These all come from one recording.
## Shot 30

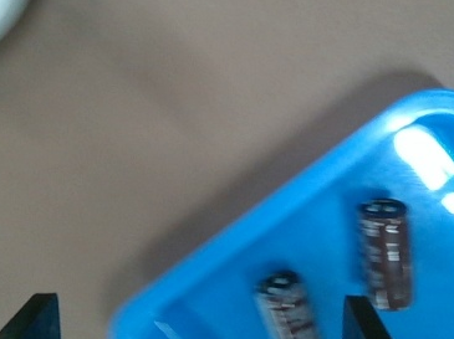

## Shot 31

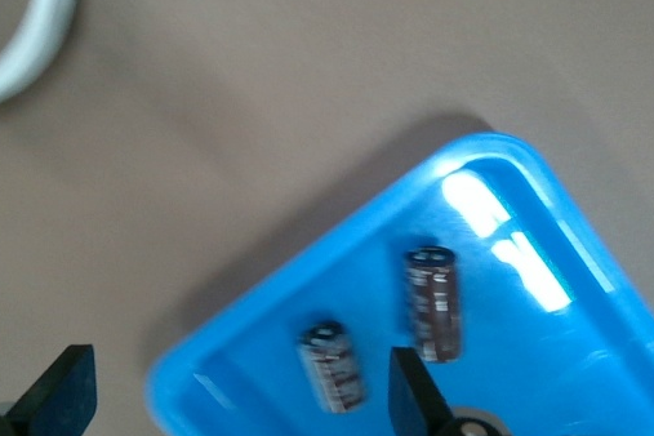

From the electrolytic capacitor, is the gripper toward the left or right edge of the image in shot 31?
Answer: Left.
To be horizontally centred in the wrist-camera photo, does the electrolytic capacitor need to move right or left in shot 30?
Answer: Left.
